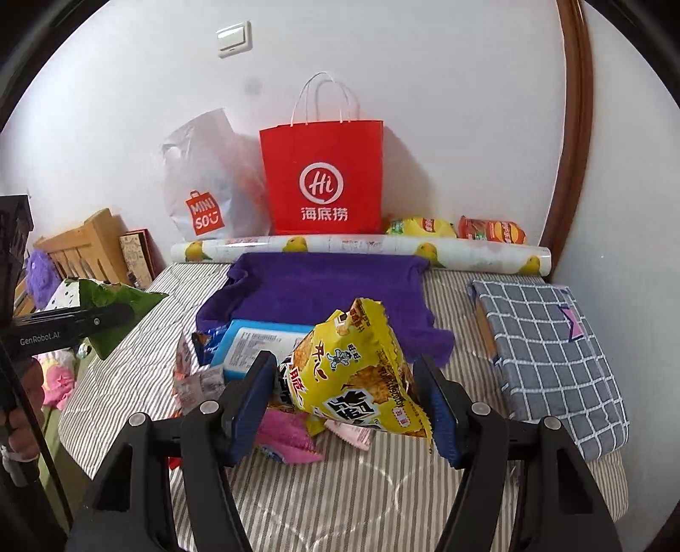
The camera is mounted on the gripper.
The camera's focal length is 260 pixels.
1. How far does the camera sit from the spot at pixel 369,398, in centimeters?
8.5 centimeters from the camera.
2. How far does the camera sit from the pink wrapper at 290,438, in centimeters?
20.1 centimeters from the camera.
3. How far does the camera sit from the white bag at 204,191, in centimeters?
45.8 centimeters from the camera.
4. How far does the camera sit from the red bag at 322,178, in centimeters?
45.7 centimeters from the camera.
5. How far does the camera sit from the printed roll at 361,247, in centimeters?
47.9 centimeters from the camera.
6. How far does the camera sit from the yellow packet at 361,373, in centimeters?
8.3 centimeters from the camera.
